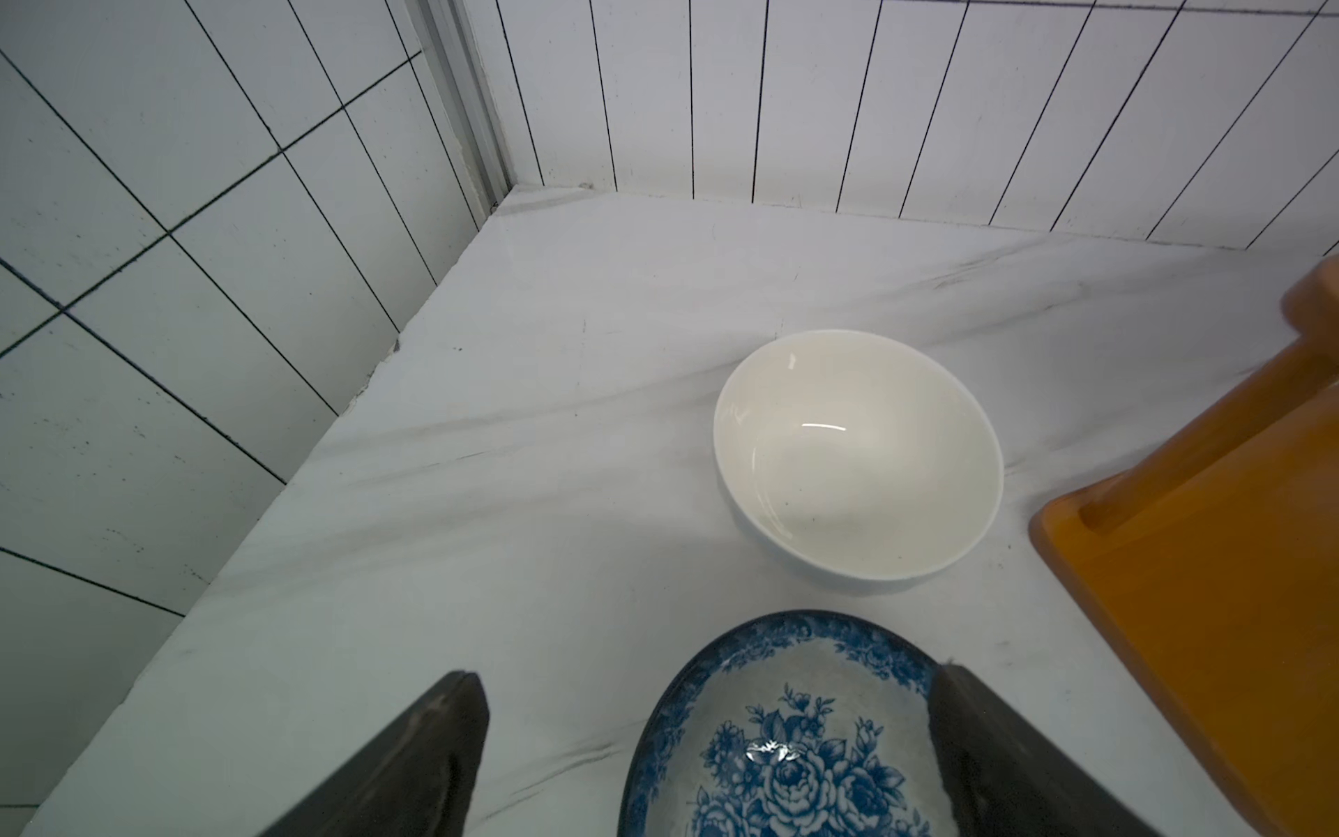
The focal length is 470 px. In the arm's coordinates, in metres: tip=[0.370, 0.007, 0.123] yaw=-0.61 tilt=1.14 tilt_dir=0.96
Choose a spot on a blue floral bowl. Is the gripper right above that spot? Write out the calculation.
Blue floral bowl: at (783, 745)
Going straight down, the gripper lands at: (692, 738)
Offset right in the image ≈ 0.034 m
Offset up in the image ≈ 0.000 m
Image right, in the arm's axes = (cos(yaw), sin(yaw)) = (cos(-0.61), sin(-0.61)) = (0.820, -0.573)
Image up, in the arm's axes = (-sin(yaw), cos(yaw)) = (0.573, 0.820)
Move = offset right × image right + offset up × image up = 0.034 × (0.820, -0.573) + 0.000 × (0.573, 0.820) = (0.028, -0.019) m
Goal = tip + move = (0.370, 0.007) + (0.028, -0.019) = (0.398, -0.012) m
Length of the move = √(0.028² + (-0.019)²) = 0.034 m
Lined up (within 0.02 m)? 0.034 ≥ 0.02, so no
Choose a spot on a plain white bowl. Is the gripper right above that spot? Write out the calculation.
Plain white bowl: at (853, 437)
Going straight down, the gripper lands at: (692, 738)
Offset right in the image ≈ 0.085 m
Offset up in the image ≈ 0.126 m
Image right, in the arm's axes = (cos(yaw), sin(yaw)) = (cos(-0.61), sin(-0.61)) = (0.820, -0.573)
Image up, in the arm's axes = (-sin(yaw), cos(yaw)) = (0.573, 0.820)
Move = offset right × image right + offset up × image up = 0.085 × (0.820, -0.573) + 0.126 × (0.573, 0.820) = (0.142, 0.055) m
Goal = tip + move = (0.370, 0.007) + (0.142, 0.055) = (0.512, 0.062) m
Length of the move = √(0.142² + 0.055²) = 0.152 m
Lined up (within 0.02 m)? 0.152 ≥ 0.02, so no
